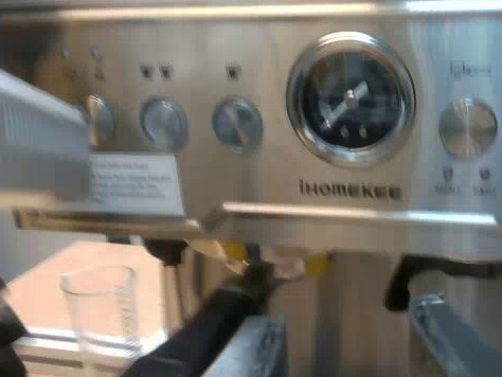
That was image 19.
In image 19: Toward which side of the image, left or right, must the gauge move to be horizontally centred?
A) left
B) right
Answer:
A
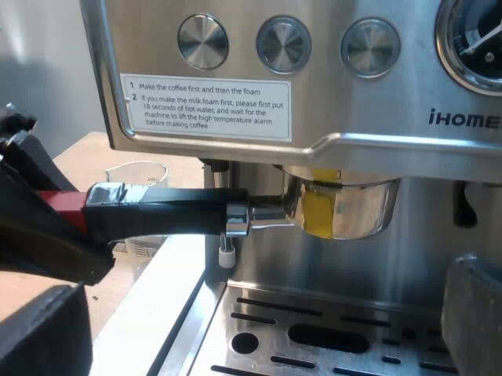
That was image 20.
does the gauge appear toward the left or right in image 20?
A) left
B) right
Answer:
B
